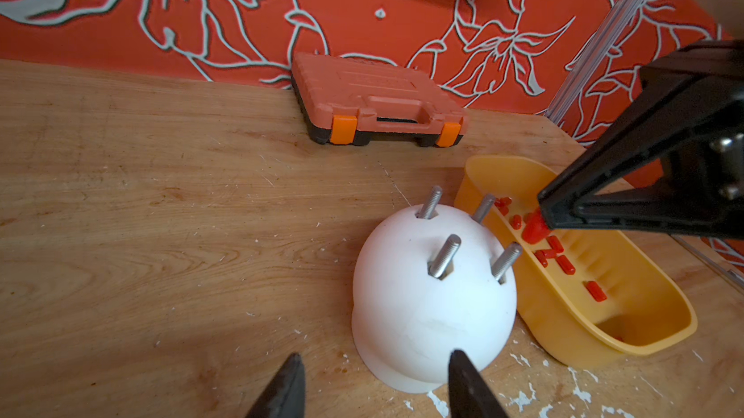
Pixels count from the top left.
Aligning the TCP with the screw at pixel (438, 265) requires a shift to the right.
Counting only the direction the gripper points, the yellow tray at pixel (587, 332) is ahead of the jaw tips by 11 cm.
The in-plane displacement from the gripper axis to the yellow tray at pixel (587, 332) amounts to 17 cm right and 11 cm down.
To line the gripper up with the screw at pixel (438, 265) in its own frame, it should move 4 cm right and 2 cm down.
